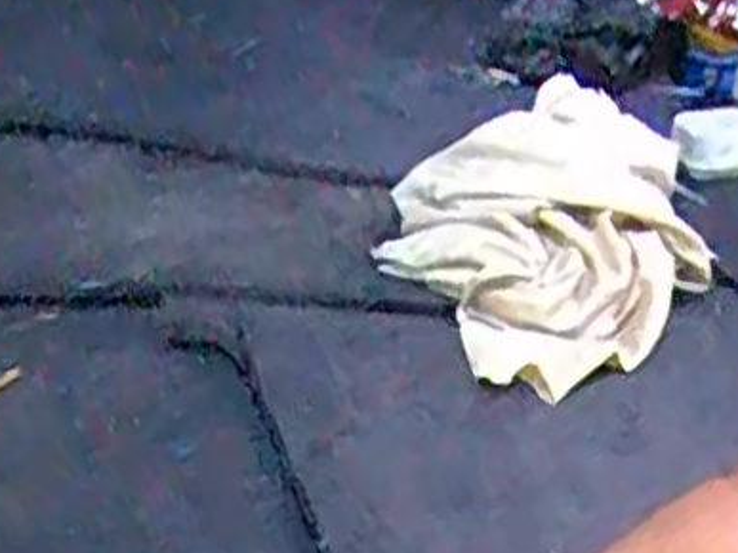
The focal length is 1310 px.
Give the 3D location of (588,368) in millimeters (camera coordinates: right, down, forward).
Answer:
(161, 68, 958)

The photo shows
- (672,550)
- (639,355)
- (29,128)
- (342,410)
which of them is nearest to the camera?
(672,550)

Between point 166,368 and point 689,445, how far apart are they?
1.312 ft

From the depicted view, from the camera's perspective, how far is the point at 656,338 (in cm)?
98.8

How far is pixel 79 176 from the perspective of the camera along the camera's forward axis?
859mm

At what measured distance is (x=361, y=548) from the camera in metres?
0.864

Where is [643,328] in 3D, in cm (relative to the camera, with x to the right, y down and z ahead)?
(20.6, 3.9, 98.4)

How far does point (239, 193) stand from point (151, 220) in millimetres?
133

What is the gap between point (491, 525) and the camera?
0.900m

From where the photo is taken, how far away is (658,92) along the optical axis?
1400 mm

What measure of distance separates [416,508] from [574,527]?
4.99 inches

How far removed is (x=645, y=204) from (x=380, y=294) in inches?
9.32

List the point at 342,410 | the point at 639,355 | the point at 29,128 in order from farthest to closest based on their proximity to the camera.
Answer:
the point at 639,355 > the point at 342,410 > the point at 29,128

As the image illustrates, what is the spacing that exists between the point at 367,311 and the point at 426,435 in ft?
0.386

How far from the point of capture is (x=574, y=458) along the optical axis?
3.059ft

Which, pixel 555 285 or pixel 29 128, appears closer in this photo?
pixel 29 128

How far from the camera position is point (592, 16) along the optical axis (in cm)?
141.4

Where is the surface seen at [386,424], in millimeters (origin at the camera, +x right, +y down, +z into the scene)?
(12, 100, 886)

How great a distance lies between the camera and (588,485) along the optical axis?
3.064ft

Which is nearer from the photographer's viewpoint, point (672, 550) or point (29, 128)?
point (672, 550)

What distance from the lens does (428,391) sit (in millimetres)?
909

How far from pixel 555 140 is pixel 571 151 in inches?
0.63
